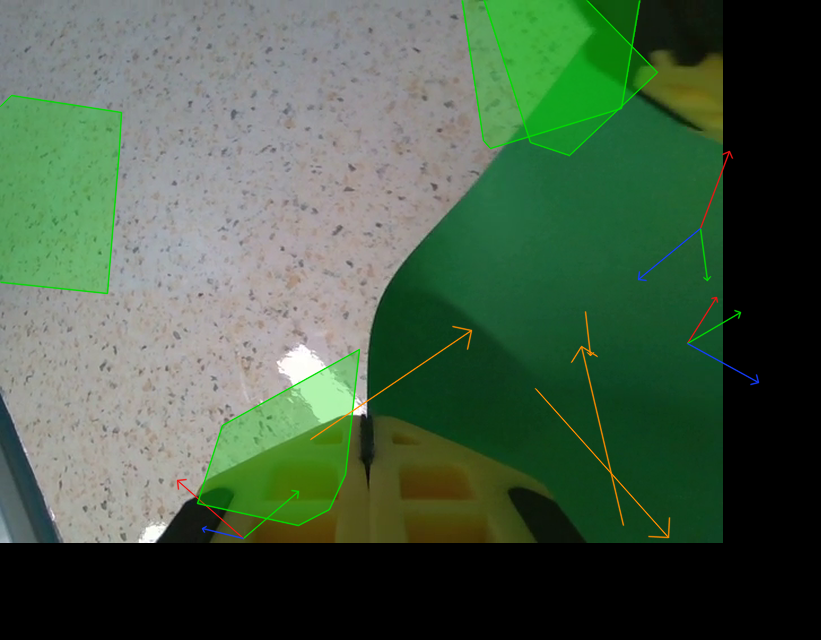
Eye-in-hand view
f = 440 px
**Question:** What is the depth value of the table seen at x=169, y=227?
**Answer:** 7.5in

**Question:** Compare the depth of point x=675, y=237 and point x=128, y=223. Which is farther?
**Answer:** point x=128, y=223

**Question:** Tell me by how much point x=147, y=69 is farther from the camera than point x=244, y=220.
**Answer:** 1.6in

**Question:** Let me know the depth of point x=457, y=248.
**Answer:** 5.0in

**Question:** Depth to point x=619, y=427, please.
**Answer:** 4.0in

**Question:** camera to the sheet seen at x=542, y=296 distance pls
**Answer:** 4.5in

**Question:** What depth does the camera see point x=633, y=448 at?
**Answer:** 4.0in

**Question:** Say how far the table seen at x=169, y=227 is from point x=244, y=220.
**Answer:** 1.6in

